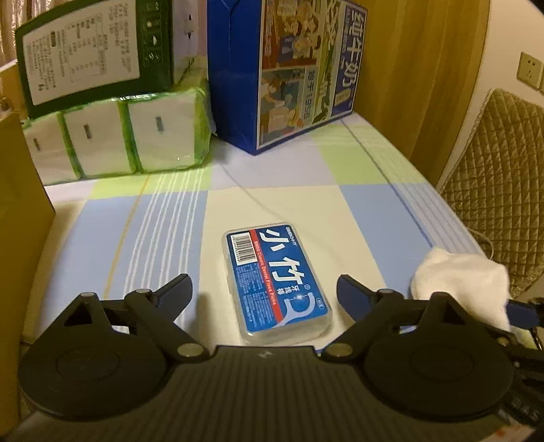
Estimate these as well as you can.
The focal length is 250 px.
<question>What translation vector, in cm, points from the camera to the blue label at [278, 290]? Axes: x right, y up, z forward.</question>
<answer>(0.8, -4.5, 14.5)</answer>
